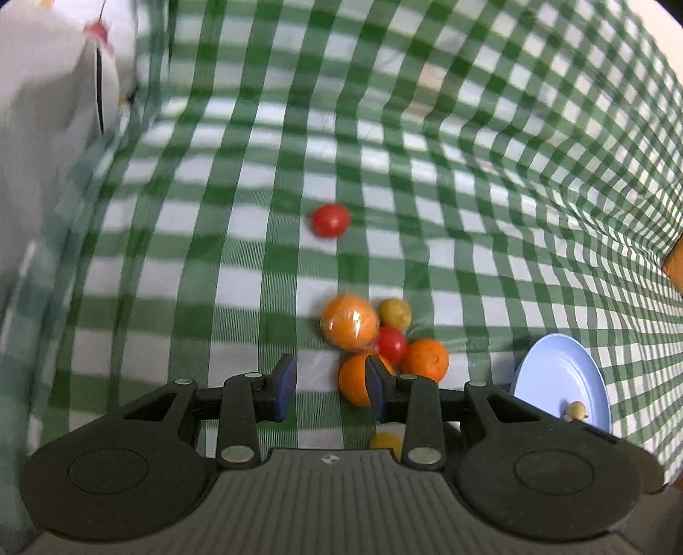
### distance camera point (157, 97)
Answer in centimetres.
24cm or so.

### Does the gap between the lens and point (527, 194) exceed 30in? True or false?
false

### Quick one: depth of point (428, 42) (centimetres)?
24cm, roughly.

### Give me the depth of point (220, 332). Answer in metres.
Looks like 0.18m.

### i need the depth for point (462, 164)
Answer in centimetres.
It's about 33cm away.

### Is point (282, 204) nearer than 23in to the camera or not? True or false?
true

